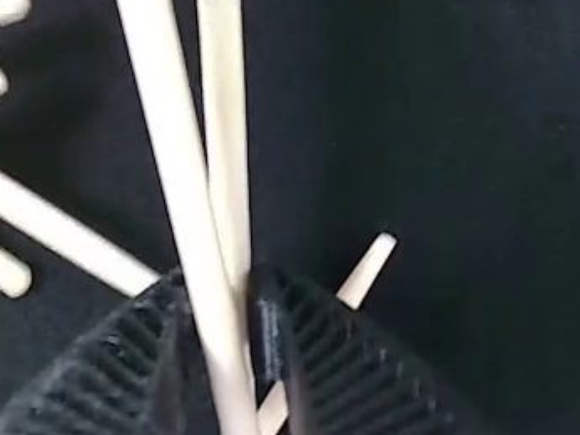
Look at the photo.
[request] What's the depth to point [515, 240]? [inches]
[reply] 6.5 inches
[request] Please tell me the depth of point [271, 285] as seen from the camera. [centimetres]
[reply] 12.6 centimetres
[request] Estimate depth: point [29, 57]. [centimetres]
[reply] 14.6 centimetres
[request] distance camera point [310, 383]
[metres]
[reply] 0.105 metres
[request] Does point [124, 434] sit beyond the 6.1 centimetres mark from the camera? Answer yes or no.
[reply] yes
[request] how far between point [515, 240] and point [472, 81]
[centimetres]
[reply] 3.6 centimetres
